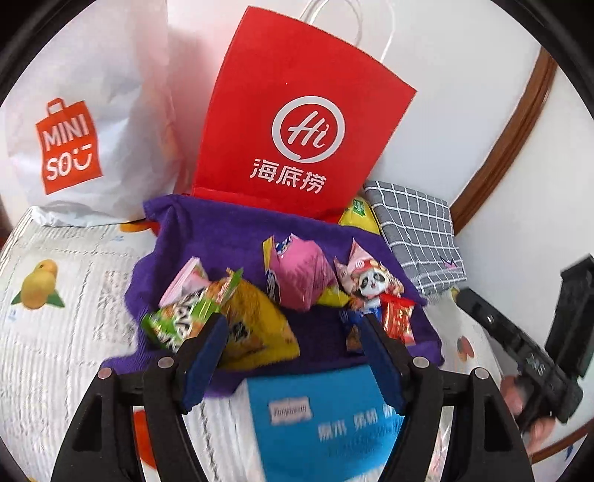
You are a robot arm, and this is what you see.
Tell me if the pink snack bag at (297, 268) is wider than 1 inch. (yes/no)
Yes.
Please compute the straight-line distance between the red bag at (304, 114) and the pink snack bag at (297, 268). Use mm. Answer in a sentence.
From the red bag at (304, 114) to the pink snack bag at (297, 268) it is 163 millimetres.
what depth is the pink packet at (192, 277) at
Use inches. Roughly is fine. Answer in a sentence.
The range from the camera to the pink packet at (192, 277) is 7 inches.
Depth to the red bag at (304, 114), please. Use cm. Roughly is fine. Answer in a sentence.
The range from the camera to the red bag at (304, 114) is 21 centimetres.
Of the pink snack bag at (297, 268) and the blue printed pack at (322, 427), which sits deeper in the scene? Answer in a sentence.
Between the pink snack bag at (297, 268) and the blue printed pack at (322, 427), the object deeper in the scene is the pink snack bag.
